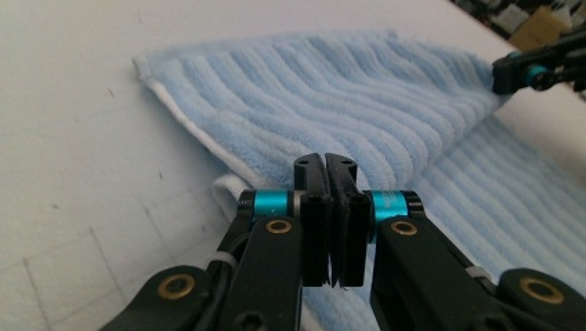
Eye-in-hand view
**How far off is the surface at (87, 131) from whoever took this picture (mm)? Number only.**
133

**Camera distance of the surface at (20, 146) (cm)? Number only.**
11.9

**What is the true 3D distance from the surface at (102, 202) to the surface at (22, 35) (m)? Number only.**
0.112

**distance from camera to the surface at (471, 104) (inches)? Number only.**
8.6

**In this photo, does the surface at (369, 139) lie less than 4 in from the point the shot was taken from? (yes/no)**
no

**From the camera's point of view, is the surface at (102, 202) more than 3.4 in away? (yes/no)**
yes

